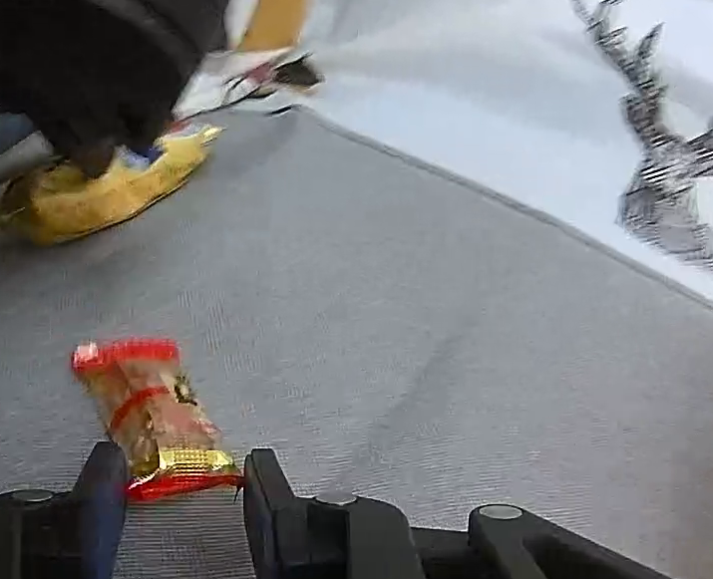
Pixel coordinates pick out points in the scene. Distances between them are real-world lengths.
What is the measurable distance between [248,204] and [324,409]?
111mm

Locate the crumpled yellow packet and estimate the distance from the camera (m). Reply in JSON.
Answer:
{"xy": [94, 205], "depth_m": 0.247}

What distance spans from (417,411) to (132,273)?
0.105 meters

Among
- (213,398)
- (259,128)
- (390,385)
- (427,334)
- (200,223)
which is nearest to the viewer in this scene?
(213,398)

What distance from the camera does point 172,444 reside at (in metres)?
0.132

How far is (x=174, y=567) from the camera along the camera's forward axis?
158 mm

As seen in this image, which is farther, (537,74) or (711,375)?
(537,74)

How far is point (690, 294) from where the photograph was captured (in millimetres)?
318

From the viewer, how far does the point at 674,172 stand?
0.407 meters

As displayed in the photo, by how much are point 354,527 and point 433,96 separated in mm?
371

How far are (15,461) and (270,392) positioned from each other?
0.248 feet

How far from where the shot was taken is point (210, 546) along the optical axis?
0.543ft

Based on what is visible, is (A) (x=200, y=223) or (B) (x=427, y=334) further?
(A) (x=200, y=223)

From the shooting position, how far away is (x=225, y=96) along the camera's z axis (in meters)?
0.390

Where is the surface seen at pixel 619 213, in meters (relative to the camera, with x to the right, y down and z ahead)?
(0.139, -0.038, 0.370)

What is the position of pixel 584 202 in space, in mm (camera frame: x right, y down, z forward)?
(118, -43, 367)

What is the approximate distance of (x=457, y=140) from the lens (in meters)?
0.391

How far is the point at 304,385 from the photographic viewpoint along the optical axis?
21.9cm
